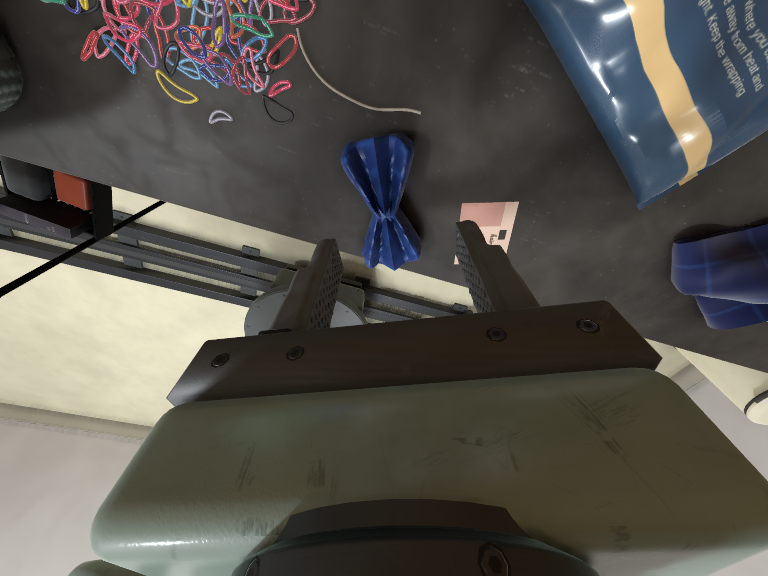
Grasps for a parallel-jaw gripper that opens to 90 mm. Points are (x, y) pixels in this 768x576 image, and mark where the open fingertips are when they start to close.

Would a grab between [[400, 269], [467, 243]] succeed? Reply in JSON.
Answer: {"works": false, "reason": "slips"}

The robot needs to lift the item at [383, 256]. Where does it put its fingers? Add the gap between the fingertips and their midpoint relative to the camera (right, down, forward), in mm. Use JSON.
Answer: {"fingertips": [[356, 208], [418, 200]], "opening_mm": 48, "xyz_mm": [2, -64, 223]}

